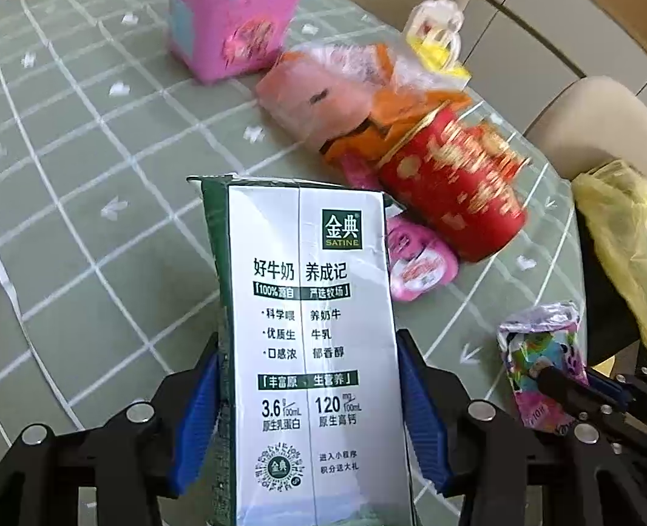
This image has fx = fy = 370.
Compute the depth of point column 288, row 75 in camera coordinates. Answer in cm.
21.5 centimeters.

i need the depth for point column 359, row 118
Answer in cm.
18.7 centimeters.

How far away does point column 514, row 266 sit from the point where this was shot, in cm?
24.8 centimeters.

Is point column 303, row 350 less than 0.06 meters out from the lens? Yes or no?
No.

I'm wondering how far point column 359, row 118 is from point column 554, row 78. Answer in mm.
903 millimeters.

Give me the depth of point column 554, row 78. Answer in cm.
74.7 centimeters.

